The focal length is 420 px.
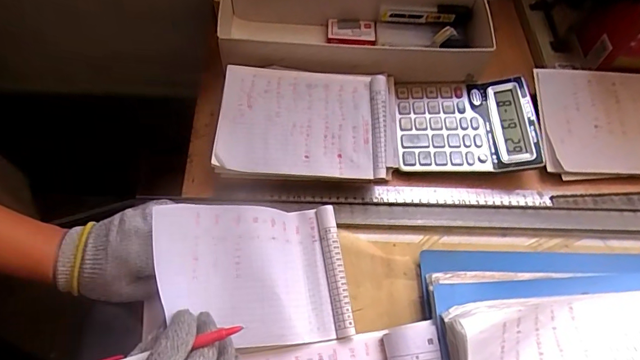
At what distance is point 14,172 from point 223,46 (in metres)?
0.608

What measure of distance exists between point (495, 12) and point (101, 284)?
648mm

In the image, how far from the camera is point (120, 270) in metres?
0.378

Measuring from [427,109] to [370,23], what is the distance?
0.167m

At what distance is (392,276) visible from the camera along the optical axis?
457mm

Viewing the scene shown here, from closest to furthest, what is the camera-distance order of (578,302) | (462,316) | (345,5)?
(462,316), (578,302), (345,5)

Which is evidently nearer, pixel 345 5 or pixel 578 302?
pixel 578 302

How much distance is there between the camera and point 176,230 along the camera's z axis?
385mm

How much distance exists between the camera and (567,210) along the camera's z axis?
513 mm

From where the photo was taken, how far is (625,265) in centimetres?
46.8

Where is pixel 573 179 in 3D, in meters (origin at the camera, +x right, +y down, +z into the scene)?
(0.314, -0.001, 0.528)

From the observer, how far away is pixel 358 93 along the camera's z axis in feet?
1.707

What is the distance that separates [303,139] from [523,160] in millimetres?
263

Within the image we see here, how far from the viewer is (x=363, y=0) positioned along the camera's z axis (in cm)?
58.4

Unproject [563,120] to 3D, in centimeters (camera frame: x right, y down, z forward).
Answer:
(30.8, -7.5, 53.9)

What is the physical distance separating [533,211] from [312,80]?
1.019 feet

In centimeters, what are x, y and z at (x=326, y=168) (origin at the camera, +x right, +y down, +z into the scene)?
(0.7, -1.3, 47.5)

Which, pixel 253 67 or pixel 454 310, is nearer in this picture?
pixel 454 310

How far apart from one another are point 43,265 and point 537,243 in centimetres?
51.1

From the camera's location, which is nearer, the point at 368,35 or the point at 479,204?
the point at 479,204

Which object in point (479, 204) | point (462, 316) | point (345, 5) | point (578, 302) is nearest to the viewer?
point (462, 316)

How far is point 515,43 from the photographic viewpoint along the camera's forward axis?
0.675 meters

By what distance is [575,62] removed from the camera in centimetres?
61.0
